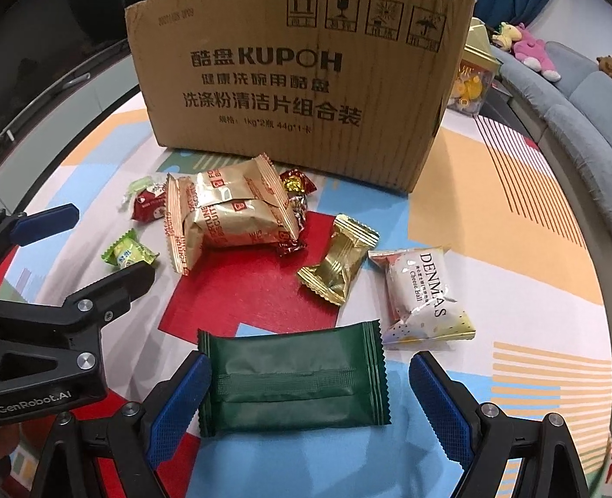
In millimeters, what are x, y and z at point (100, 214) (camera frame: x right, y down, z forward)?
(-181, -35, 185)

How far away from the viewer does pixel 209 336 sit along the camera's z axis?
122 mm

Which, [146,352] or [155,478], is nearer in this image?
[155,478]

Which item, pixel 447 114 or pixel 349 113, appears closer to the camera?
pixel 349 113

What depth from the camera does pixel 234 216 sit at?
0.13 m

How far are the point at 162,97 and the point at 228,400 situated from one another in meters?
0.22

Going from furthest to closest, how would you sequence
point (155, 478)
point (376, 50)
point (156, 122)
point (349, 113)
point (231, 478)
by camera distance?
point (156, 122)
point (349, 113)
point (376, 50)
point (231, 478)
point (155, 478)

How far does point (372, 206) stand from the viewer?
18.5 centimetres

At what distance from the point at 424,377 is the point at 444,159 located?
0.700 feet

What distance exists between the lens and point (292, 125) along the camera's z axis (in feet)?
0.55

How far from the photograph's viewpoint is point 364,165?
0.18m

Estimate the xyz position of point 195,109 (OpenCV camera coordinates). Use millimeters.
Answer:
(-85, -110, 176)

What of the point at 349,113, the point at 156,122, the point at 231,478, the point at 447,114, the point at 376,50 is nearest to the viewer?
the point at 231,478

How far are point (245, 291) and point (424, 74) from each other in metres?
0.16

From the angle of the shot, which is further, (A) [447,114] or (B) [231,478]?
(A) [447,114]

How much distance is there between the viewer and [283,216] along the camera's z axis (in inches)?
5.73

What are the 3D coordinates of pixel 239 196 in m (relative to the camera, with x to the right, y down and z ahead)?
(-0.034, -0.027, 0.135)

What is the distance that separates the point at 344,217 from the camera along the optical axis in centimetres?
16.6

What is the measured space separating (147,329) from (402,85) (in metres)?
0.20

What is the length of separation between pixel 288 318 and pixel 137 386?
0.10 m

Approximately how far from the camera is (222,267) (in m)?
0.15

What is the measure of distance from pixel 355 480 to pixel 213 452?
0.229 feet

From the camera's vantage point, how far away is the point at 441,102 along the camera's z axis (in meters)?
0.12
